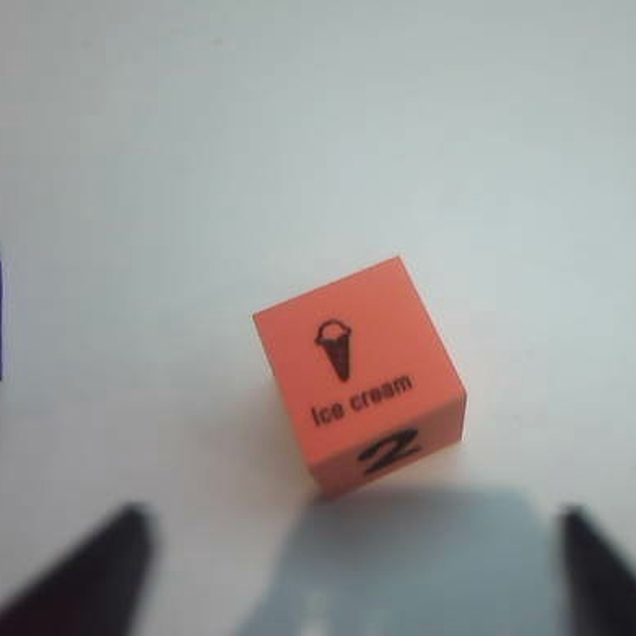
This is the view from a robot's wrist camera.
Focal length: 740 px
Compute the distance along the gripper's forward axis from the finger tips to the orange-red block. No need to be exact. Around 10 cm.
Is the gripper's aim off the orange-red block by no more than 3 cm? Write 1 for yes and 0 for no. 0
